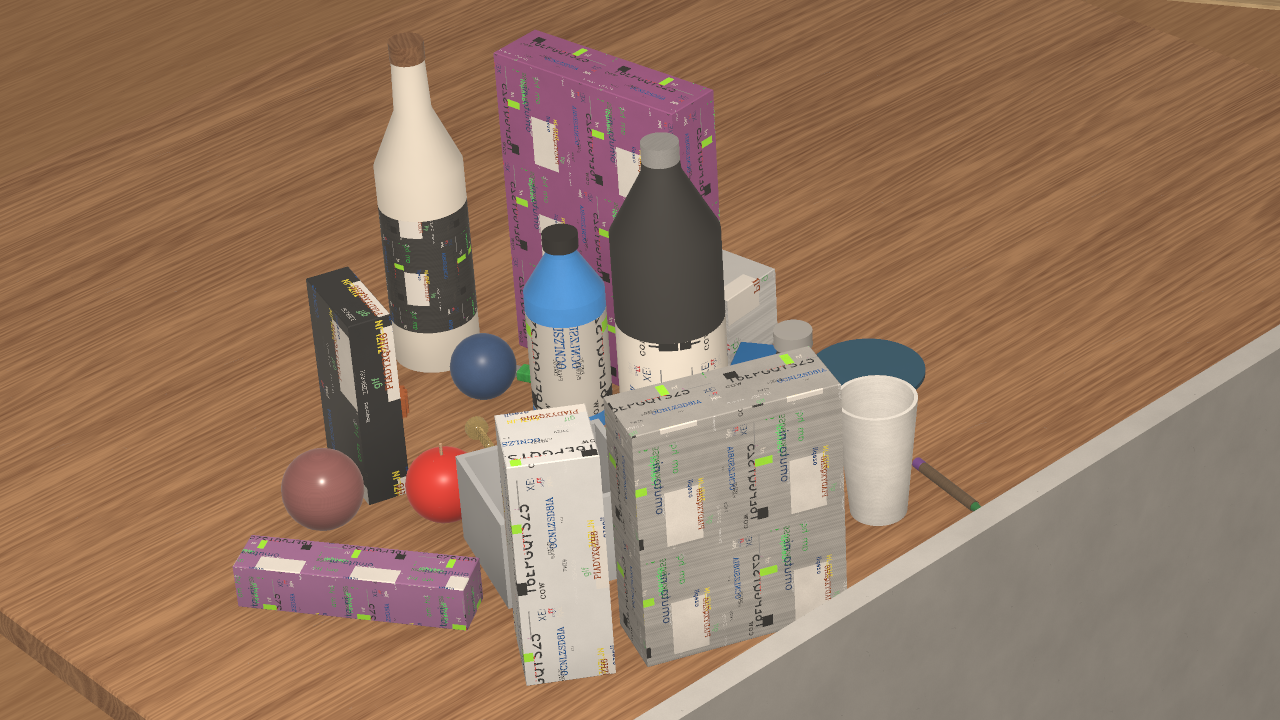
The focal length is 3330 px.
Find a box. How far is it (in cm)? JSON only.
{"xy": [359, 380], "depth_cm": 265.3}
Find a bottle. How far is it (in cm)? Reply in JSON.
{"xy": [567, 327], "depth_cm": 273.1}
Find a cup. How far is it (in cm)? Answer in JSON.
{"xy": [878, 446], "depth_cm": 260.1}
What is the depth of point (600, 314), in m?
2.745
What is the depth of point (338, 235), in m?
3.096
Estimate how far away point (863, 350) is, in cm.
286.6
